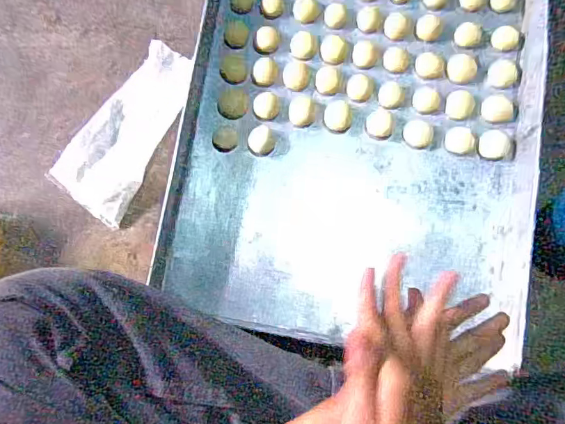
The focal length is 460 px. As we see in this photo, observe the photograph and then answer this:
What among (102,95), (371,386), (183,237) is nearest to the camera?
(371,386)

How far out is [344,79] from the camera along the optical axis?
0.607 m

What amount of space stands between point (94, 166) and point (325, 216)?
0.961 ft

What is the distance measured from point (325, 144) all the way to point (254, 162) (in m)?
0.094

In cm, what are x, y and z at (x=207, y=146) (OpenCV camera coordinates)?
(-9.5, -8.1, 58.3)

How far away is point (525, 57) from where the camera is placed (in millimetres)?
608

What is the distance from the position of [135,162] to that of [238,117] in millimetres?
141

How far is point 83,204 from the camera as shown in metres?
0.558

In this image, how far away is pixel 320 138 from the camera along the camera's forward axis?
59.7 cm

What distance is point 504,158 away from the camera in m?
0.585

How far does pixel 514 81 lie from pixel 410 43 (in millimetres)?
138

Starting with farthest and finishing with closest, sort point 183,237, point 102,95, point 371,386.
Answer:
1. point 102,95
2. point 183,237
3. point 371,386

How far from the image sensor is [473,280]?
1.837ft

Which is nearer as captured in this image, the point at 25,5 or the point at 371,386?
the point at 371,386

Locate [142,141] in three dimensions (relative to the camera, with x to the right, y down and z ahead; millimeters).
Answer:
(-178, -88, 581)

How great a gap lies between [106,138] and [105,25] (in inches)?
6.61

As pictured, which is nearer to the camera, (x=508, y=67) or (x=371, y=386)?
(x=371, y=386)

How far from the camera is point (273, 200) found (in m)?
0.583

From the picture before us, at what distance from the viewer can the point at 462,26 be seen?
0.624m

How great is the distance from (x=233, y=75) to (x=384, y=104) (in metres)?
0.196

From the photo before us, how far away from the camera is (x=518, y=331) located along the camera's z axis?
495 mm

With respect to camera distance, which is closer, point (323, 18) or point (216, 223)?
point (216, 223)

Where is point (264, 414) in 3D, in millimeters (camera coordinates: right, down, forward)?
(-17, 179, 389)
